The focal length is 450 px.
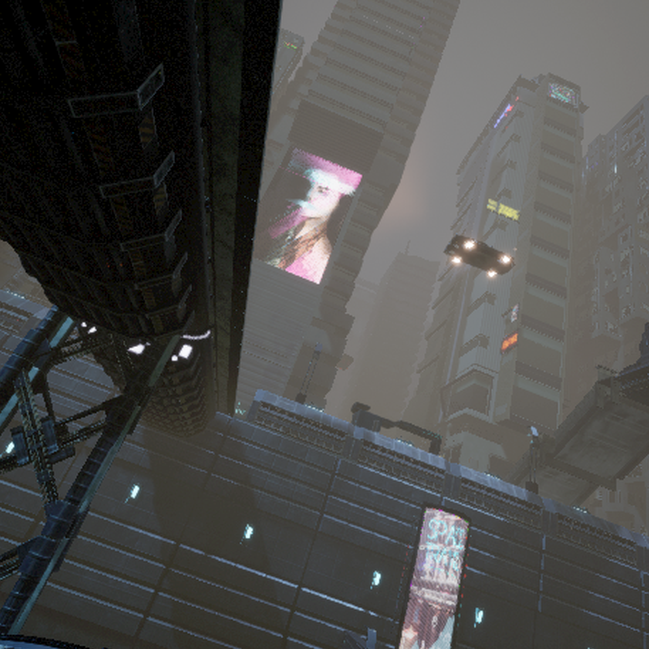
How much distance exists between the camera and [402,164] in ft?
179

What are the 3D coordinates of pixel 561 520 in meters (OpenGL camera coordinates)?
(13.56, -11.04, -26.36)

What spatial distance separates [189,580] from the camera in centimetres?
2161

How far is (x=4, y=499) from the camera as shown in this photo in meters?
21.4

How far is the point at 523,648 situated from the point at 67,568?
2156 cm

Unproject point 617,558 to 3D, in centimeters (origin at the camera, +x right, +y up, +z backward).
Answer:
(1668, -1320, -2636)

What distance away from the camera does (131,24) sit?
4.21 m

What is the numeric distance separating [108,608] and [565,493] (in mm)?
29699

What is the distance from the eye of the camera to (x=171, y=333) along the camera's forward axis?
10565mm

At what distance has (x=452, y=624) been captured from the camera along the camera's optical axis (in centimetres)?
2260

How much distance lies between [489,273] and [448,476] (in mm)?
13016

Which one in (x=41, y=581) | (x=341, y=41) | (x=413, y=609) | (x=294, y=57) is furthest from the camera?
(x=294, y=57)

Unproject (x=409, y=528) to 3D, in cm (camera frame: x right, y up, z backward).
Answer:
(443, -1037, -2416)

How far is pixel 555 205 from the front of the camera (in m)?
59.4

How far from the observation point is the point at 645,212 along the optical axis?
2460 inches

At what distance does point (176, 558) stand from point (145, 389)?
13.7 m

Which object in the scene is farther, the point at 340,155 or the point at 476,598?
the point at 340,155

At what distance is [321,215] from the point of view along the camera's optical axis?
6350 centimetres

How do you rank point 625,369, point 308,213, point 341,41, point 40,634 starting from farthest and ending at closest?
point 308,213
point 341,41
point 625,369
point 40,634

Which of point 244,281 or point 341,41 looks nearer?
point 244,281

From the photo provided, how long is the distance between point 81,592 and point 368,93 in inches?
1887

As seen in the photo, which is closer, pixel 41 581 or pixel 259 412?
pixel 41 581

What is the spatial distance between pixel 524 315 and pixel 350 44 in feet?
123
